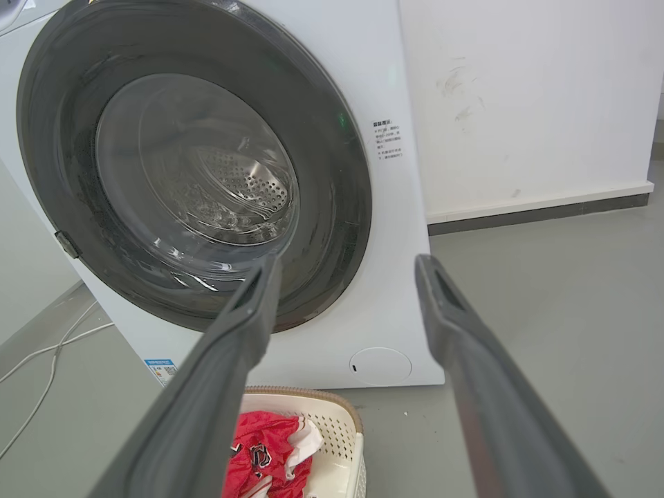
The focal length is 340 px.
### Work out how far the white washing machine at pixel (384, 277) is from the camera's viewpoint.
20.4 inches

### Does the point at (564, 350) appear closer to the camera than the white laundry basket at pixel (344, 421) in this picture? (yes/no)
No

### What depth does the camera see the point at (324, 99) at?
13.9 inches

